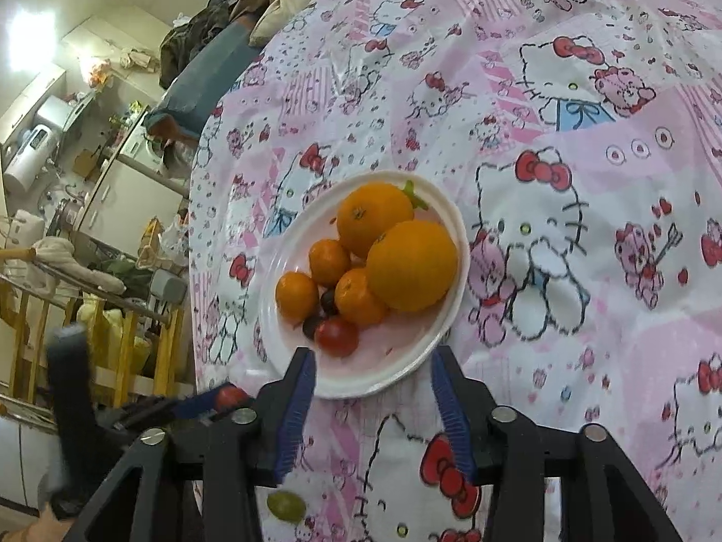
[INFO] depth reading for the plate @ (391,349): 9 inches
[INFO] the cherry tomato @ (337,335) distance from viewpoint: 9 inches
